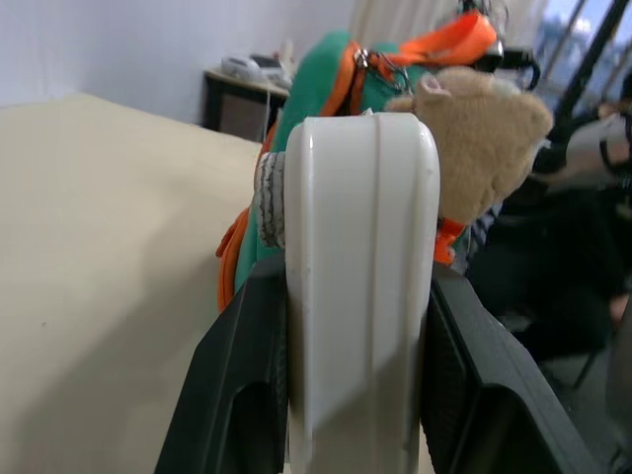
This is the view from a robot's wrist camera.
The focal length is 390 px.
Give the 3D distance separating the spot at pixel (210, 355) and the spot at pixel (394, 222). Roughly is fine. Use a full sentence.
Measured point to point, the spot at pixel (210, 355) and the spot at pixel (394, 222) are 37 mm apart.
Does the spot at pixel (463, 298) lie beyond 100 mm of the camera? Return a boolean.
False
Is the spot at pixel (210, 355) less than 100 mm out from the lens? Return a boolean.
True
